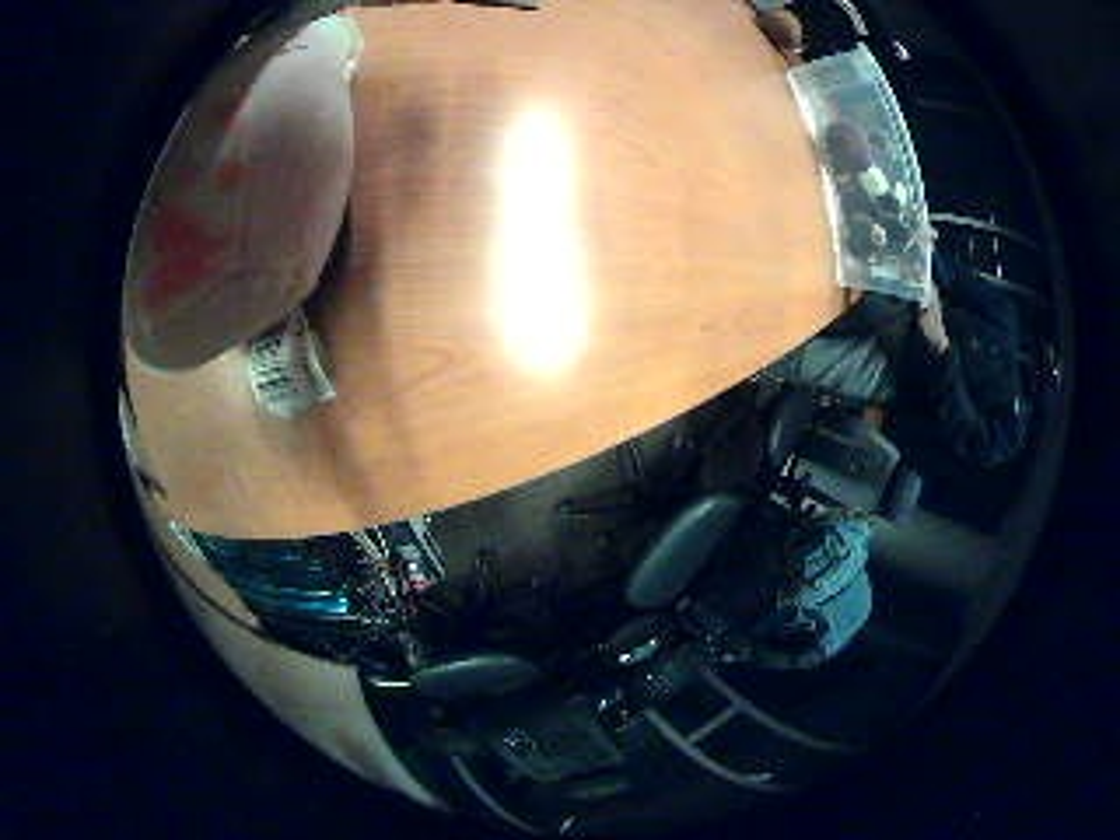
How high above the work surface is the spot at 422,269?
roughly 0.0 cm
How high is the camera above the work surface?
roughly 12.4 cm
